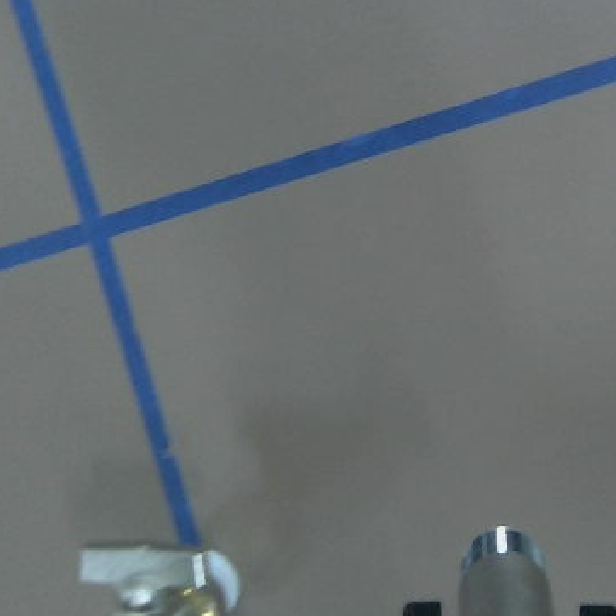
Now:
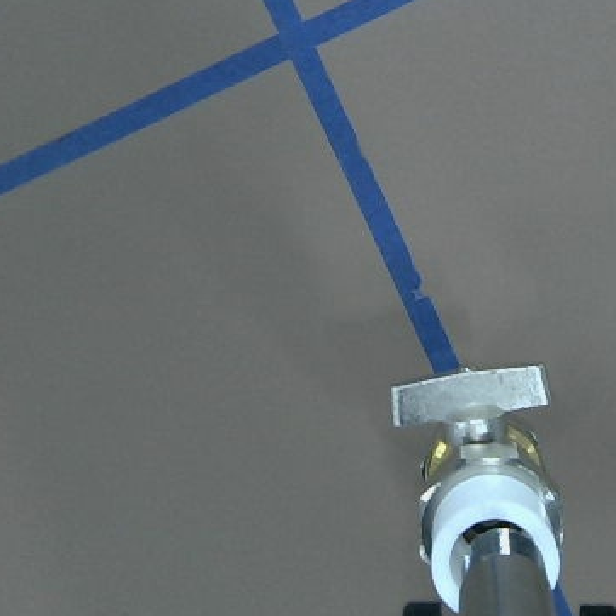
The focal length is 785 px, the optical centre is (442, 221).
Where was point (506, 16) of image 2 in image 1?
[262, 236]
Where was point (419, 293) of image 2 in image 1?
[167, 452]
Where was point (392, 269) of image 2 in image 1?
[148, 429]
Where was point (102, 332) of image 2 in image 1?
out of view
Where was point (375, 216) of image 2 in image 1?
[139, 384]
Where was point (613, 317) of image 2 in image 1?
[321, 503]
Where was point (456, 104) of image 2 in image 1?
[214, 303]
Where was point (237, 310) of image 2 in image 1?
[25, 439]
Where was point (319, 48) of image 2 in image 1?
[112, 239]
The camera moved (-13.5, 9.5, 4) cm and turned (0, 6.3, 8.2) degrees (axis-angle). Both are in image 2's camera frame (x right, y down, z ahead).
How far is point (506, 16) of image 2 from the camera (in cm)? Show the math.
Match in image 1: (262, 236)
Lens distortion: small
With the camera's turn undone = (262, 236) rotated by (0, -6.3, -8.2) degrees = (173, 269)
Parallax in x = 173 - 506 = -333 px
Pixels from centre = 173 - 442 = -269 px
Depth = (focal length · move right - pixels from centre · move ahead) / parallax = (785 · (-13.5) - (-269) · 4) / (-333) = (-10597.5 - (-1076)) / (-333) = -9521.5 / (-333) = 28.6 cm
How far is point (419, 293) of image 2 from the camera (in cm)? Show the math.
Match in image 1: (167, 452)
Lens distortion: small
With the camera's turn undone = (167, 452) rotated by (0, -6.3, -8.2) degrees = (104, 507)
Parallax in x = 104 - 419 = -315 px
Pixels from centre = 104 - 442 = -338 px
Depth = (focal length · move right - pixels from centre · move ahead) / parallax = (785 · (-13.5) - (-338) · 4) / (-315) = (-10597.5 - (-1352)) / (-315) = -9245.5 / (-315) = 29.4 cm
